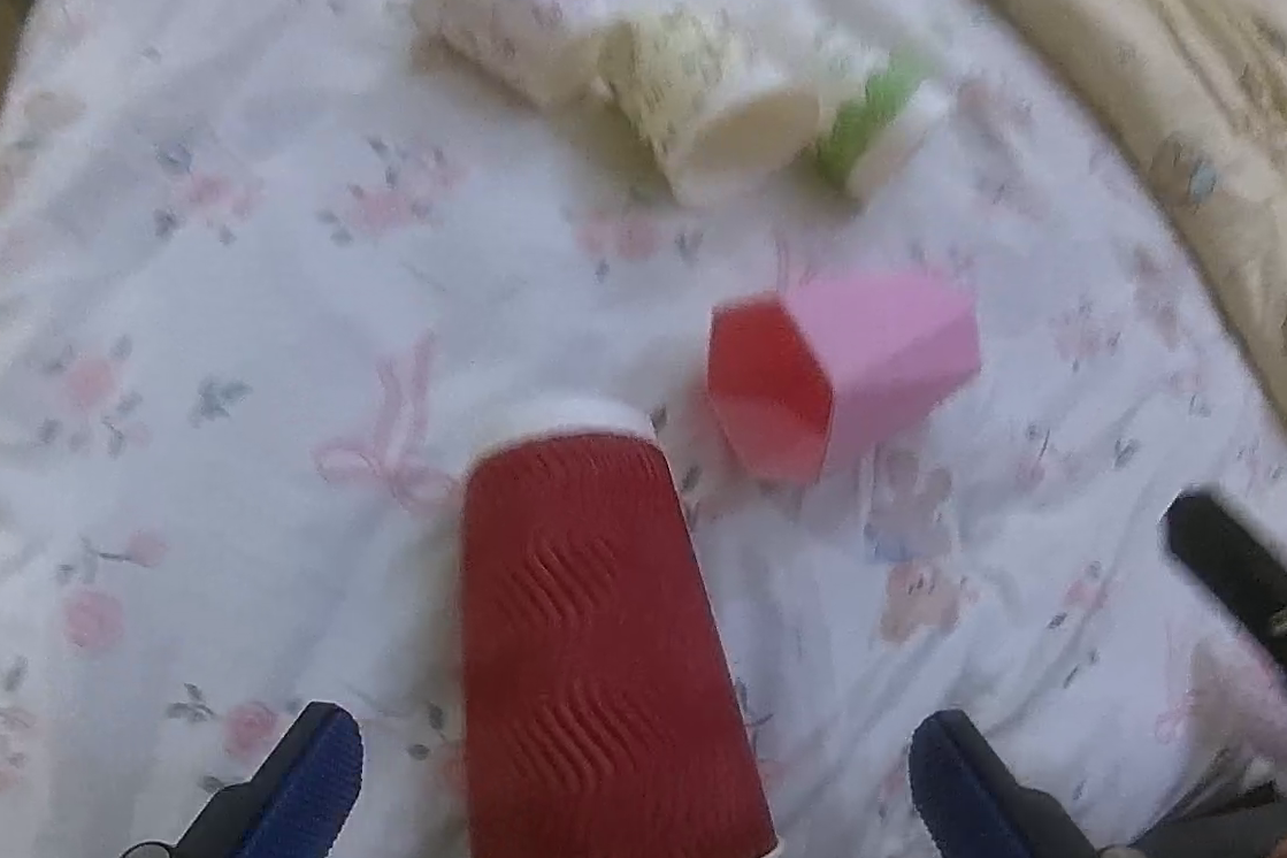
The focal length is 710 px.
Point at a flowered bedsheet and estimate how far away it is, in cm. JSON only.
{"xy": [268, 244], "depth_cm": 22.3}
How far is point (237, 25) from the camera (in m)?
0.214
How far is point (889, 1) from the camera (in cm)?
25.5
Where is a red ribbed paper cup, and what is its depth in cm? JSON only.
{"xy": [606, 758], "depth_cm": 15.3}
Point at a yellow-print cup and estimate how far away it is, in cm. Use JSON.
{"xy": [721, 115], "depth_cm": 21.5}
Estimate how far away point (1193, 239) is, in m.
0.338
